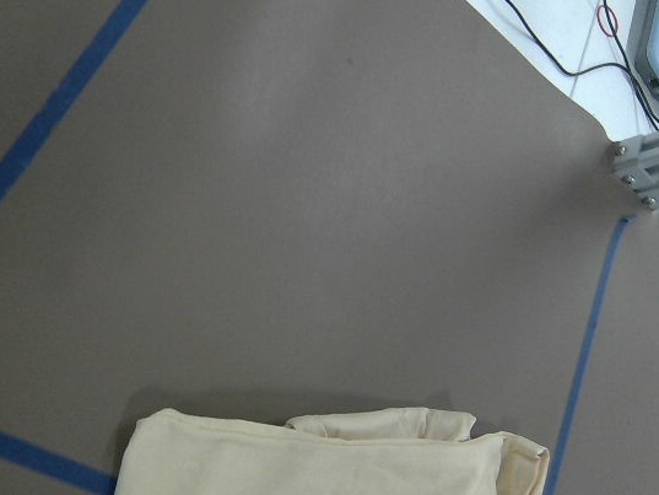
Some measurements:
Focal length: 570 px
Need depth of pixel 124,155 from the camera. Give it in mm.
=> 283 millimetres.
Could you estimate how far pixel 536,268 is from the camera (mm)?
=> 432 millimetres.
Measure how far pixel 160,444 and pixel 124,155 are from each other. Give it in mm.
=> 142 millimetres.
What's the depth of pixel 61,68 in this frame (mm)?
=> 274 millimetres.
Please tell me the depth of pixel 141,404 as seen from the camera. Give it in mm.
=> 268 millimetres.
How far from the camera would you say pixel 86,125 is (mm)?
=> 275 millimetres.
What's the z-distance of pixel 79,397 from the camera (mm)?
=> 254 millimetres.
